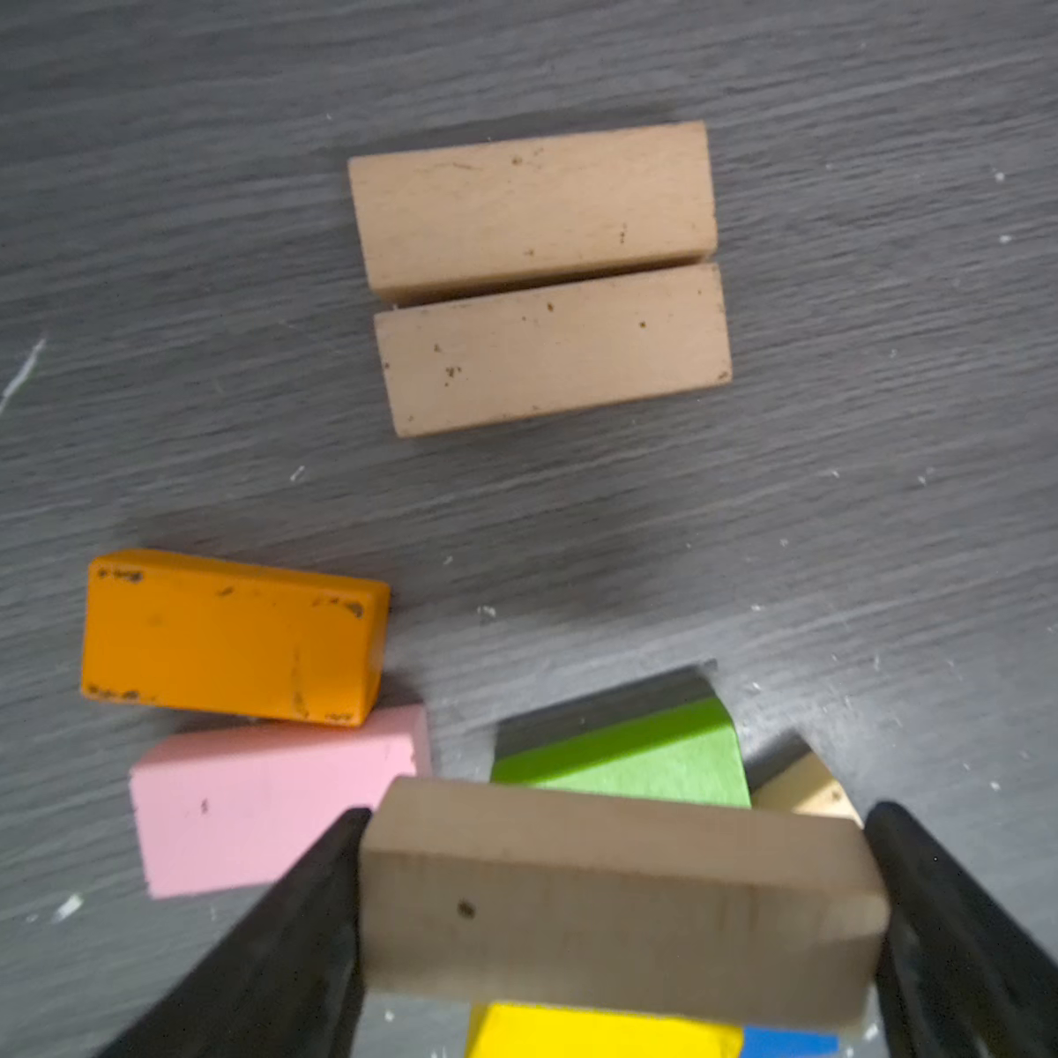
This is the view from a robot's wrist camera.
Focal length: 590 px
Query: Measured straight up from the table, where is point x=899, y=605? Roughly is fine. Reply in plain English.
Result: It's 0.00 m up.
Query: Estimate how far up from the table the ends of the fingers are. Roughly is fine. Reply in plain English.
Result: The tips are 0.06 m up.
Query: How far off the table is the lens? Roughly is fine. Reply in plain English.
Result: It's 0.14 m up.
